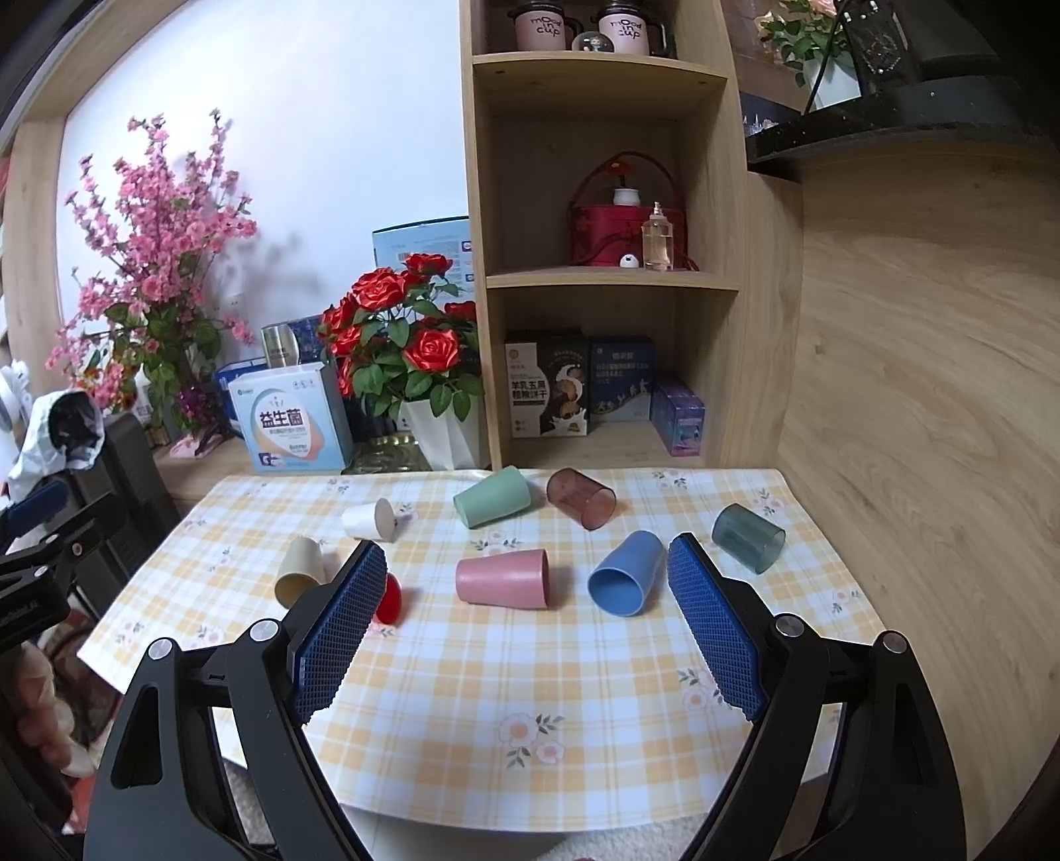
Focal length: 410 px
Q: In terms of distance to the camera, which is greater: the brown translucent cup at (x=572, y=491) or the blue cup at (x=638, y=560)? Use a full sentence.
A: For the brown translucent cup at (x=572, y=491) versus the blue cup at (x=638, y=560), the deeper object is the brown translucent cup.
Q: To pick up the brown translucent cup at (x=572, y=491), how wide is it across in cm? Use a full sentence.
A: To fit around the brown translucent cup at (x=572, y=491), the fingers should spread 6.6 cm.
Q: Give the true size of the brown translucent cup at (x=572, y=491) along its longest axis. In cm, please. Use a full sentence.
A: The real-world length of the brown translucent cup at (x=572, y=491) comes to approximately 11.0 cm.
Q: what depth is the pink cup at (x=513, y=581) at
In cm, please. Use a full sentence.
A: The distance between the lens and the pink cup at (x=513, y=581) is 44.4 cm.
